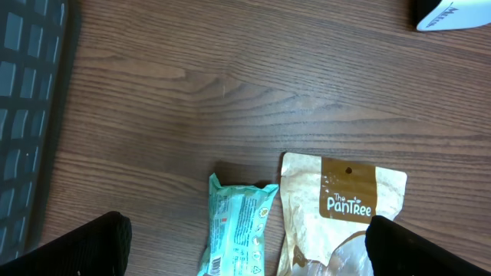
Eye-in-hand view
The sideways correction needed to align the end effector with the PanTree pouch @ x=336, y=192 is 0.100m to the right.
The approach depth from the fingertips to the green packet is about 0.139m.
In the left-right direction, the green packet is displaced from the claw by 0.007m to the left.
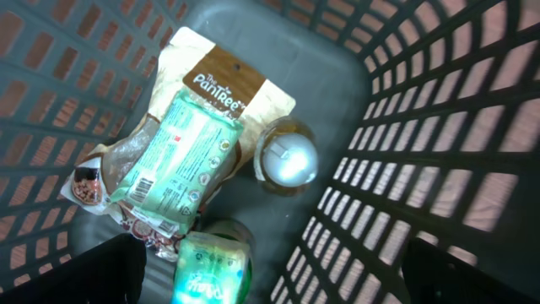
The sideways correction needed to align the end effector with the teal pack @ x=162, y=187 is 0.104m to the left.
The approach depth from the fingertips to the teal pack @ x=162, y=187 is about 0.150m.
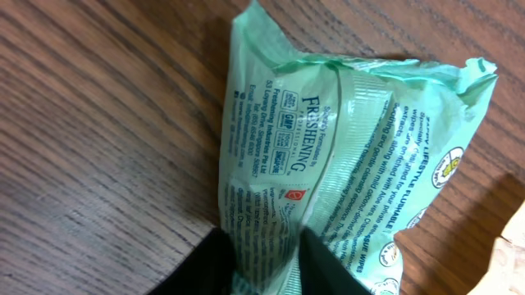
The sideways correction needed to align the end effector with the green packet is 0.028m to the right.
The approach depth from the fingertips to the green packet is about 0.007m.
